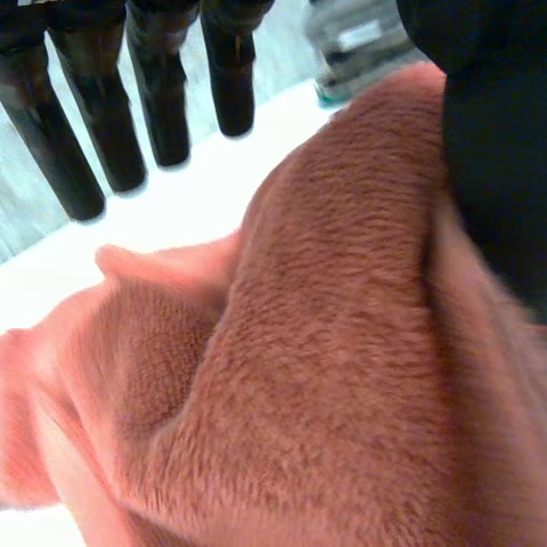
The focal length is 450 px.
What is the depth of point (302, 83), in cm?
88.9
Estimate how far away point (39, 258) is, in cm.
56.5
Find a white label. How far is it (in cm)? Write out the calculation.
Pixel: (366, 33)
Edges: (339, 44), (380, 27)
Apparent size = √((380 - 339)² + (44 - 27)²) = 44 px
True size ≈ 4.7 cm
Depth = focal length × true size / apparent size = 450 × 4.7 / 44 = 48.1 cm
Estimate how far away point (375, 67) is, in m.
0.499
